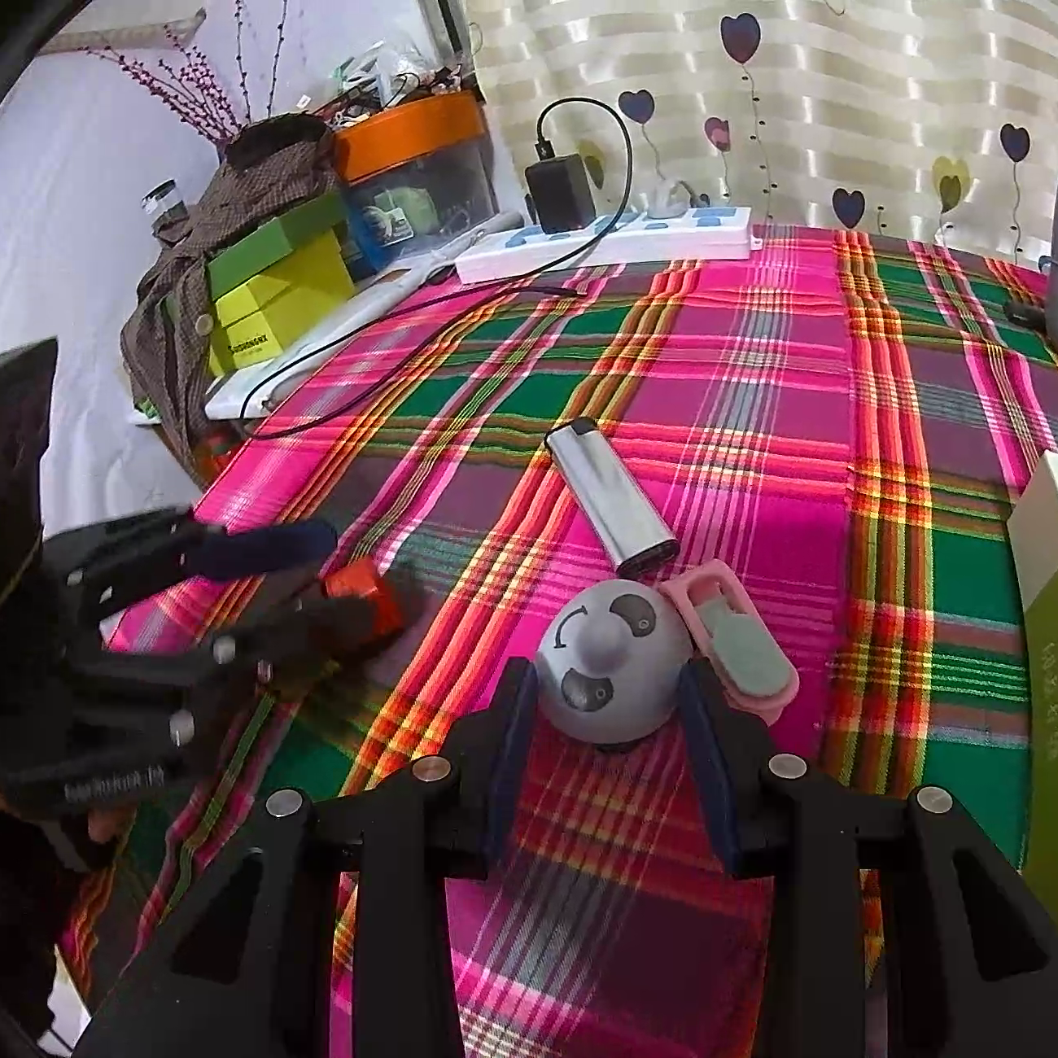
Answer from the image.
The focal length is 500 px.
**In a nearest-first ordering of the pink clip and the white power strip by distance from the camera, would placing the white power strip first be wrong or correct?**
wrong

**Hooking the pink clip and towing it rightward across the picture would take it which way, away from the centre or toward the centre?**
away from the centre

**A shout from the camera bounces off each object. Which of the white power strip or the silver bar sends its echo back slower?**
the white power strip

